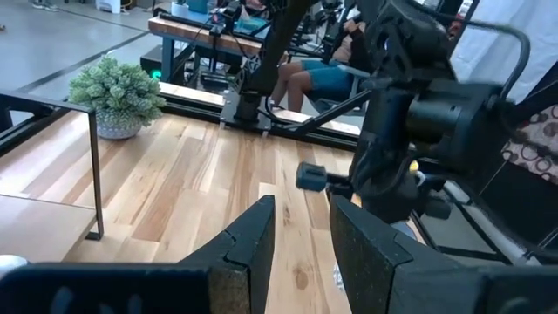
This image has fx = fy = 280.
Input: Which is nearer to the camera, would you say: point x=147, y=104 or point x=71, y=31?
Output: point x=147, y=104
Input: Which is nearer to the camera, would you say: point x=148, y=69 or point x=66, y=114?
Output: point x=66, y=114
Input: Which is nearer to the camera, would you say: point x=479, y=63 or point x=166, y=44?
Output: point x=166, y=44
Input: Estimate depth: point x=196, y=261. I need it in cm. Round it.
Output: about 6 centimeters
